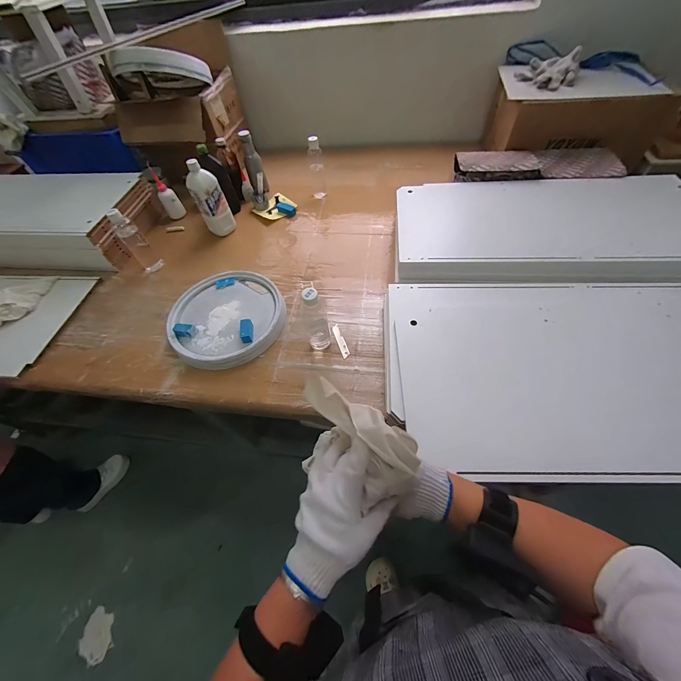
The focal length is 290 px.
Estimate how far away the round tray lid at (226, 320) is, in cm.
75.4
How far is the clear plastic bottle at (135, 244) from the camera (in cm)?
85.6
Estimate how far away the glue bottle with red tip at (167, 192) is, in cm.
100.9
